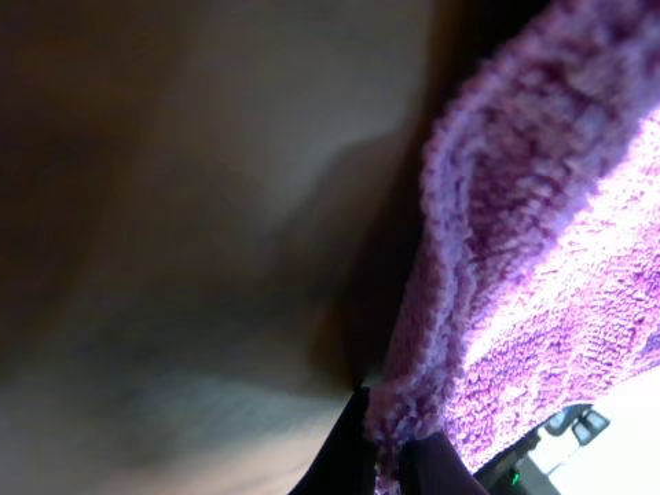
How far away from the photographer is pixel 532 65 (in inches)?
2.69

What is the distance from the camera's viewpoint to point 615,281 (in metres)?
0.150

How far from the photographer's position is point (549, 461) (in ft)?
10.537

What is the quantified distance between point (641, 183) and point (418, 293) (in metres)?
0.077

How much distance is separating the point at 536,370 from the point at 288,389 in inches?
4.11

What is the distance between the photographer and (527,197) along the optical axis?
0.087 metres

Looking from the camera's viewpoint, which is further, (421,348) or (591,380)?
(591,380)

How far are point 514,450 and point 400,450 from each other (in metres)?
0.350

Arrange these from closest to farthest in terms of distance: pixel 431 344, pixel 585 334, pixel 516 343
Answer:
pixel 431 344 → pixel 516 343 → pixel 585 334

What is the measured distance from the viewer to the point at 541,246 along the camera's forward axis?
0.319 feet

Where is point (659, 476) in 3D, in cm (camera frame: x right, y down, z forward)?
(220.5, 153.8, 273.9)

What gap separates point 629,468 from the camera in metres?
2.862

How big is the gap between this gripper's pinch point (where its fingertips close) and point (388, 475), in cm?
3.5

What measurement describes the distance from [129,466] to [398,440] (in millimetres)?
39

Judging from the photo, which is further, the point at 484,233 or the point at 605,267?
the point at 605,267

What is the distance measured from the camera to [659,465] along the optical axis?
9.037 ft

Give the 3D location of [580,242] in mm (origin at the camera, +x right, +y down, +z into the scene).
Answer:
(69, -1, 115)

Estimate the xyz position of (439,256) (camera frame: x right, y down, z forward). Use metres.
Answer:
(0.019, 0.002, 0.076)

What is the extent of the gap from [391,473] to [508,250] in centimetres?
5.3

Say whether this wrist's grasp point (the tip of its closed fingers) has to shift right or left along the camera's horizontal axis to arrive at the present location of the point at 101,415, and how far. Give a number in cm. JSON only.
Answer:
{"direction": "left", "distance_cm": 3.7}

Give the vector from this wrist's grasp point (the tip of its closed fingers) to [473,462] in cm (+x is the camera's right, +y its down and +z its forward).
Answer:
(3.9, 3.8, 5.0)

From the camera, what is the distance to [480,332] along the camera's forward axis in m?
0.110

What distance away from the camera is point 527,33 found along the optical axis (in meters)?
0.065

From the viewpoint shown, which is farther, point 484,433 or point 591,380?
point 591,380

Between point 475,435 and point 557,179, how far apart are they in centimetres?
9.1

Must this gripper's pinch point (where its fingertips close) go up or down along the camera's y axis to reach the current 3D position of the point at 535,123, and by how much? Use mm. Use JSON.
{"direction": "up", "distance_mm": 56}

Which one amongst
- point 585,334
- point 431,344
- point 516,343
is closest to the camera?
point 431,344
